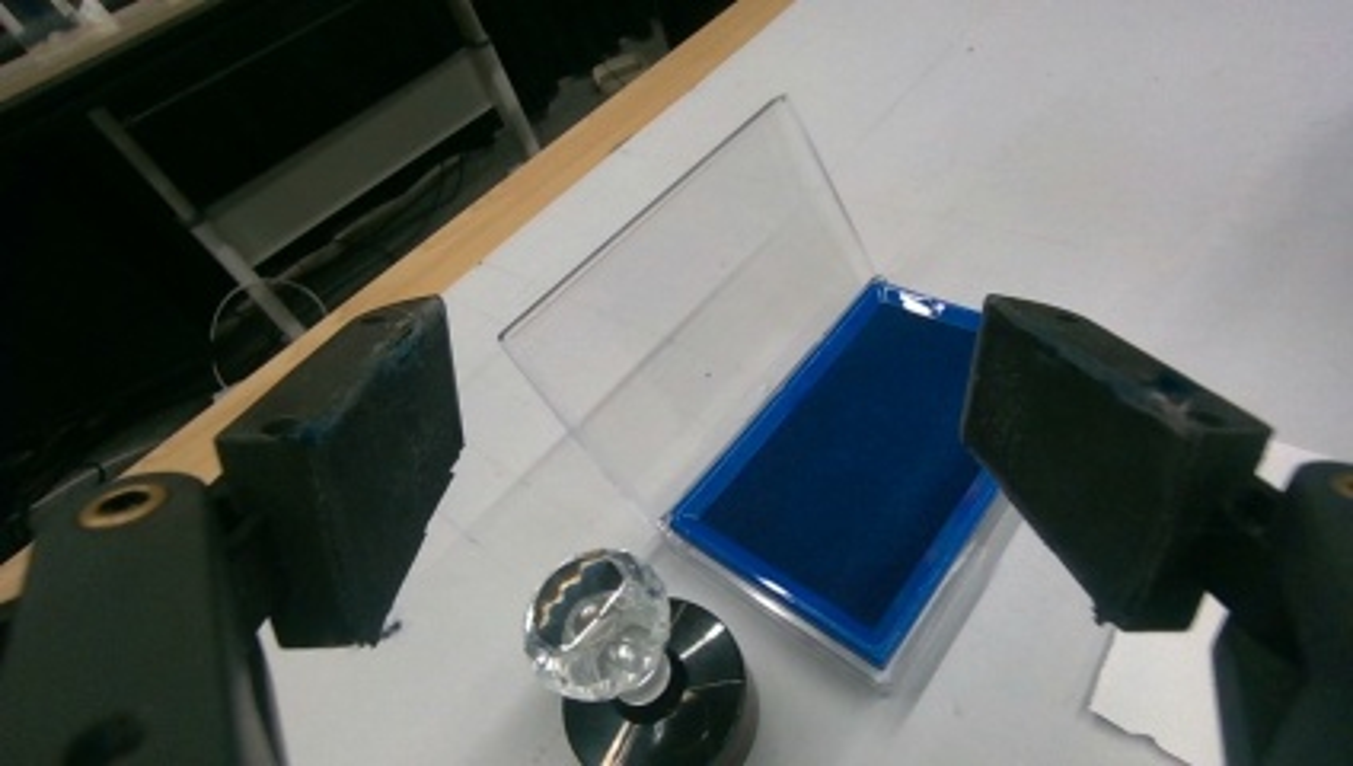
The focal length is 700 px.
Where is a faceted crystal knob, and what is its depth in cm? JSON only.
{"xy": [598, 614], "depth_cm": 15.3}
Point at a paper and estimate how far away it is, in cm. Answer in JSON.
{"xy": [1153, 697], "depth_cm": 17.6}
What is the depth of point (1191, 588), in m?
0.074
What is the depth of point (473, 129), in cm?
196.3
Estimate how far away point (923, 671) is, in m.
0.194
